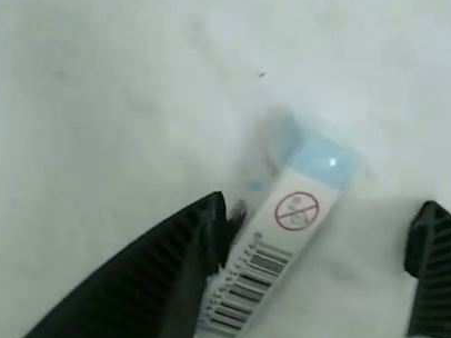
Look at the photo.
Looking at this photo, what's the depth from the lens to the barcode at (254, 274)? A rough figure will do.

Approx. 0.13 m

